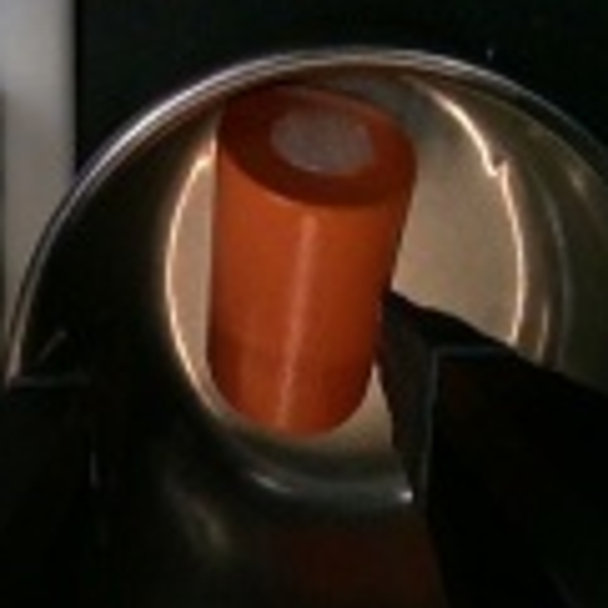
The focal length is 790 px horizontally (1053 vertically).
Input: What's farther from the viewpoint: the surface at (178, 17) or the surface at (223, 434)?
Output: surface at (223, 434)
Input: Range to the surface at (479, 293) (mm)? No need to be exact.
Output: 166
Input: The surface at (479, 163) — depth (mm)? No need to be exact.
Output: 155
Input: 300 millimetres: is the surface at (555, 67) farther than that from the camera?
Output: No.
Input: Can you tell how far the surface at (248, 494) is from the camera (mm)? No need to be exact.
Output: 182
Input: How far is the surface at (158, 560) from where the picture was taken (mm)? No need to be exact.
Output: 168
